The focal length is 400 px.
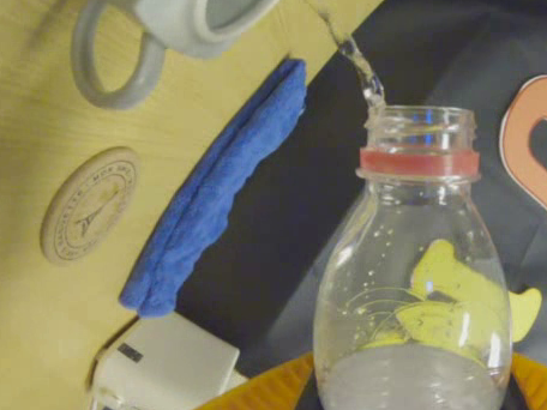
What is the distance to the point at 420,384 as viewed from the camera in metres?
0.09

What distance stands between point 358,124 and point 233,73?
0.36 metres

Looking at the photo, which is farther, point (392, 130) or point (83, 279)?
point (83, 279)

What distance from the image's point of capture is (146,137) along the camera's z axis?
0.974ft

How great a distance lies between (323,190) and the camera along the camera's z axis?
26.50 inches

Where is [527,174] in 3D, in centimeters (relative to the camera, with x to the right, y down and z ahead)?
(44.9, -6.8, 60.2)

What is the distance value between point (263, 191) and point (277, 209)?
0.04m

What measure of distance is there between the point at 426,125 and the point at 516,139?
2.119 ft

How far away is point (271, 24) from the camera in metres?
0.33

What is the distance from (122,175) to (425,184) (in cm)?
25.9

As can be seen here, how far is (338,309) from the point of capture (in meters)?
0.10

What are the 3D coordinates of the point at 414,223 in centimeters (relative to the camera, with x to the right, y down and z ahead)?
(3.6, 0.5, 9.6)

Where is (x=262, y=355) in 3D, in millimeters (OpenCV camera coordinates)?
(-37, 299, 665)

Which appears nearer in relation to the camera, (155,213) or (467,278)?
(467,278)

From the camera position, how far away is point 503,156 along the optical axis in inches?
23.92

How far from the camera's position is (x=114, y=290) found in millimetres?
409

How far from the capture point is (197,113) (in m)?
0.35

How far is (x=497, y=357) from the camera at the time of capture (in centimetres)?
8.8

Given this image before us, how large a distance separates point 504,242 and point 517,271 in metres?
0.07

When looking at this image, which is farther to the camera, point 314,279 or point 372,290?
point 314,279

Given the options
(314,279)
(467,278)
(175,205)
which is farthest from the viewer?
(314,279)

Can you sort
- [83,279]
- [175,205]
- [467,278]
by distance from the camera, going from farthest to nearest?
[175,205] > [83,279] > [467,278]

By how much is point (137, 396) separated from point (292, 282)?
0.36 meters
